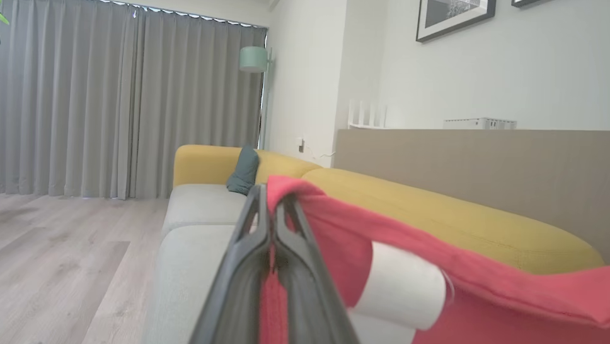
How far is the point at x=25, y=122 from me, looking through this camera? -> 9.2 feet
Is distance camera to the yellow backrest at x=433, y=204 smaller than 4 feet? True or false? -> true
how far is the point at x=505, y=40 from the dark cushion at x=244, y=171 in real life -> 5.8 feet
